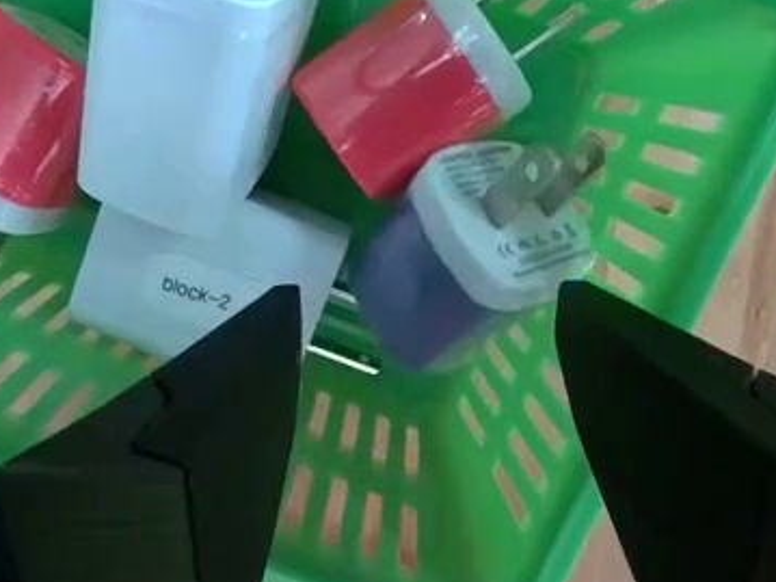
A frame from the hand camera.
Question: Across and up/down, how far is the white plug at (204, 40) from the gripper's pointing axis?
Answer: 1.5 inches left; 1.6 inches up

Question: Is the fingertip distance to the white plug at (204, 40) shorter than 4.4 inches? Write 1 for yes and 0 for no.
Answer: 1

